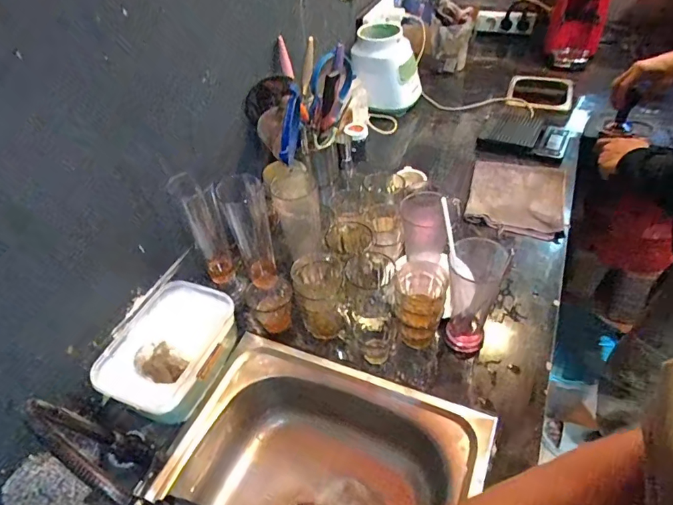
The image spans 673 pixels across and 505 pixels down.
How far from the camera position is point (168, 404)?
607mm

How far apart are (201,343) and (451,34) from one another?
110.8cm

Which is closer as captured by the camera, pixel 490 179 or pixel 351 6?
pixel 490 179

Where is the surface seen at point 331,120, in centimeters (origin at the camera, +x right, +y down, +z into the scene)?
(-1.0, -27.1, 91.9)

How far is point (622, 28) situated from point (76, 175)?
1.63 m

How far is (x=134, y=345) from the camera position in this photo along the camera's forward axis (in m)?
0.66

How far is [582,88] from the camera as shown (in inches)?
53.14

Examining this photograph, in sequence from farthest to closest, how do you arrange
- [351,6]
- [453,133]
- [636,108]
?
1. [453,133]
2. [351,6]
3. [636,108]

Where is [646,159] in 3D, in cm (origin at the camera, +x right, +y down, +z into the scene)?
(60.4, -18.2, 87.2)

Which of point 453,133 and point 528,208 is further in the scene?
point 453,133

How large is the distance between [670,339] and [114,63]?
1.13 m

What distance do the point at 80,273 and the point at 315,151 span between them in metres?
0.52

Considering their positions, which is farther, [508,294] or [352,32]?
[352,32]

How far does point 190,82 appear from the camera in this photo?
0.71 meters

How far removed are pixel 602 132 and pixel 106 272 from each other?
1.06m

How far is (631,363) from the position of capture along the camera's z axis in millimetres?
1020

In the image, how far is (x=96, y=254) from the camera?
24.43 inches

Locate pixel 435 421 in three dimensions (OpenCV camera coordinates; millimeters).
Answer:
(137, 233, 615)

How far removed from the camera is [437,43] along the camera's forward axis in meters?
1.32

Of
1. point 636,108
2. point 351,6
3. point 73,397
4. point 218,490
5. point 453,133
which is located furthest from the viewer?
point 453,133

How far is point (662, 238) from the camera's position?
1.27 m

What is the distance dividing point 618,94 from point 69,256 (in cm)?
110.4

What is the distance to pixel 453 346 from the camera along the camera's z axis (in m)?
0.69
